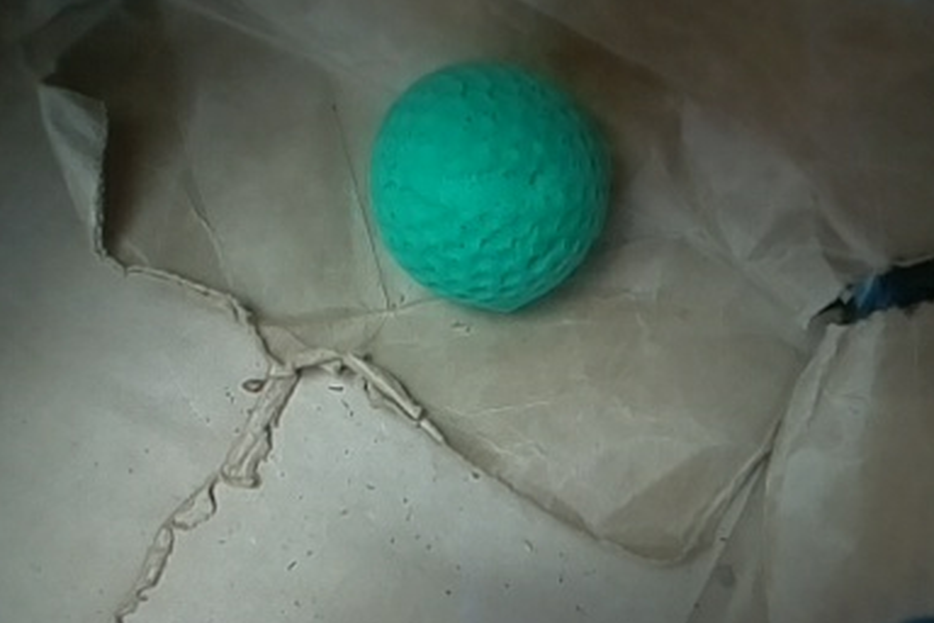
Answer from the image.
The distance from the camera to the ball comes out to 12.1 centimetres.
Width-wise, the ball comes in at 3.9 centimetres.
